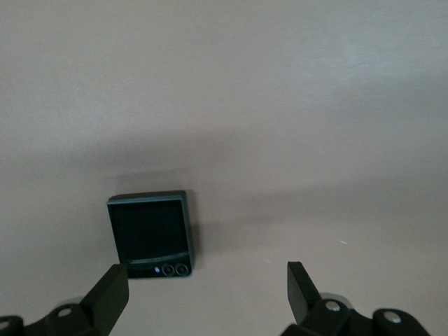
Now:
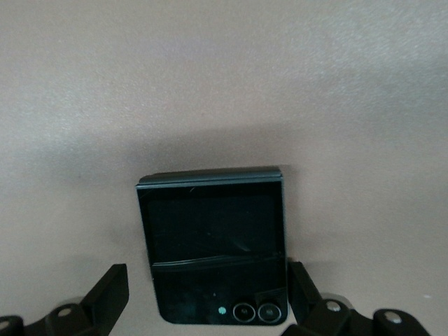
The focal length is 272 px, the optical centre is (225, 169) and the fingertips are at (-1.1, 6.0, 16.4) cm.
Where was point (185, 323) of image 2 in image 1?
[136, 277]
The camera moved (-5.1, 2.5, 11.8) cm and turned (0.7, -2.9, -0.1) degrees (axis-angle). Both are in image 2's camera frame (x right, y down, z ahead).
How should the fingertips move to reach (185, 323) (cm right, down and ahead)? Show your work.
Same point in image 1: (136, 277)
Lens distortion: small
With the camera's turn undone = (136, 277) rotated by (-0.7, 2.9, 0.1) degrees = (150, 279)
Disparity in y = 279 - 323 = -44 px
Pixels from centre = 279 - 169 = 110 px
Depth = (focal length × move down - pixels from centre × move ahead) / disparity = (272 × 2.5 - 110 × 11.8) / (-44) = (680 - 1298) / (-44) = -618 / (-44) = 14.0 cm
Right of the camera = (x - centre x) × depth / focal length = (185 - 225) × 14.0 / 272 = -2.1 cm
Down from the camera = (y - centre y) × depth / focal length = (323 - 169) × 14.0 / 272 = 7.9 cm
Offset = (right, down, depth) - fingertips = (-2.1, 7.9, 14.0) - (-1.1, 6.0, 16.4) = (-1.0, 1.9, -2.4) cm
Between the fingers? no
